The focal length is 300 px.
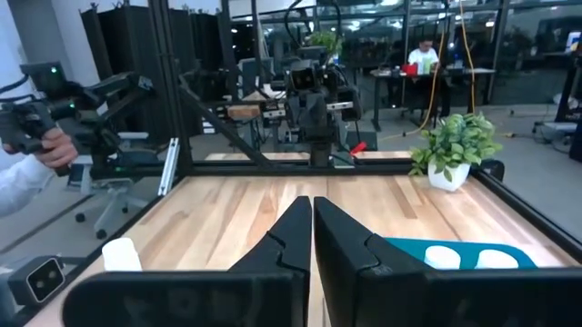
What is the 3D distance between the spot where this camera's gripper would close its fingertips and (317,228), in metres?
0.021

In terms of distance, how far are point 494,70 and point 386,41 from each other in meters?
1.389

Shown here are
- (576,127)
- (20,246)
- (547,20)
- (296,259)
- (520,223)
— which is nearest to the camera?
(296,259)

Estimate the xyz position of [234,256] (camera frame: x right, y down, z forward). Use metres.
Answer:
(-0.089, 0.154, 0.474)

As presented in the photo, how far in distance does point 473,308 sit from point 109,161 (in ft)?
3.166

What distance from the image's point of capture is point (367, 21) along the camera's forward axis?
3.929 m

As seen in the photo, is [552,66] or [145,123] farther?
[552,66]

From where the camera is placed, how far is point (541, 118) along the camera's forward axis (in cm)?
383.0

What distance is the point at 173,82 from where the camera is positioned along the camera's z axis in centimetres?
71.5

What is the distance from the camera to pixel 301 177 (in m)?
0.758

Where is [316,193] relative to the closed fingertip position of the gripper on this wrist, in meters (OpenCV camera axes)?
(0.051, 0.054, 0.563)

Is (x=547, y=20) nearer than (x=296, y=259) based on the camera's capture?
No

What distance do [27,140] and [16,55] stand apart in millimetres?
3516

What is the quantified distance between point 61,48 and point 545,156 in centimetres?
530.1

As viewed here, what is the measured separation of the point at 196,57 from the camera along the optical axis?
199.3cm

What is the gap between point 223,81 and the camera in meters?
2.350

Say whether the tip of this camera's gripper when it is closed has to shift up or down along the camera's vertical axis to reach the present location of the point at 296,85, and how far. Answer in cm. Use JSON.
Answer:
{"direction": "up", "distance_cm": 15.7}

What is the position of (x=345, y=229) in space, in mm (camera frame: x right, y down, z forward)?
(14, 18, 77)

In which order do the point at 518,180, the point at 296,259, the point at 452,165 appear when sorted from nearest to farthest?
the point at 296,259
the point at 452,165
the point at 518,180

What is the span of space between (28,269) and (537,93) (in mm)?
5350

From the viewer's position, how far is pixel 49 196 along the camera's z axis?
2693 millimetres

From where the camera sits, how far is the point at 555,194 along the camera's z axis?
88.56 inches

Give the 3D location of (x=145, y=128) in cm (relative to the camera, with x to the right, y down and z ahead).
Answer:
(-125.3, -28.3, 257.2)

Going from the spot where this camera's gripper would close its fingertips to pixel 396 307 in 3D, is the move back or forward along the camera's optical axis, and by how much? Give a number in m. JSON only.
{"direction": "back", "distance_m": 0.067}

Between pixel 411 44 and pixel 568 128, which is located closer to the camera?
pixel 568 128

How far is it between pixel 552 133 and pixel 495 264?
4.084 metres

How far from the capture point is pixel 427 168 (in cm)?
65.4
